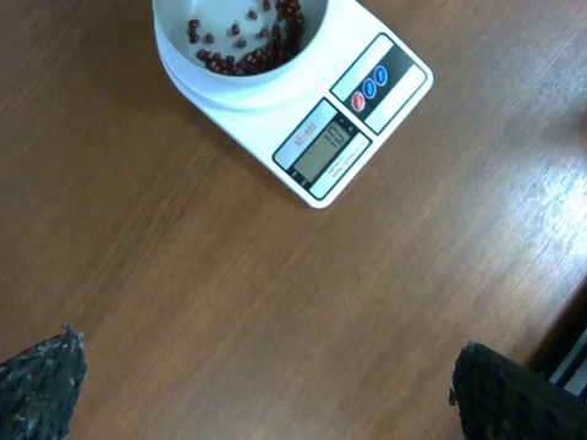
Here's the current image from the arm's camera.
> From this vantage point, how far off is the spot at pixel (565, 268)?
around 35.2 centimeters
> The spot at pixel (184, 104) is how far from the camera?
around 34.8 centimeters
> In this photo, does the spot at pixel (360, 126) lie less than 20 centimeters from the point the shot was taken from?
no
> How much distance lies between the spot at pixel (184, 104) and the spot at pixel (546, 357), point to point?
around 38.3 centimeters
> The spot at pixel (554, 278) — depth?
around 35.2 centimeters
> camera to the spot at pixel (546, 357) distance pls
around 34.7 centimeters
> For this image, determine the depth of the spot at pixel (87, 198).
around 34.1 centimeters
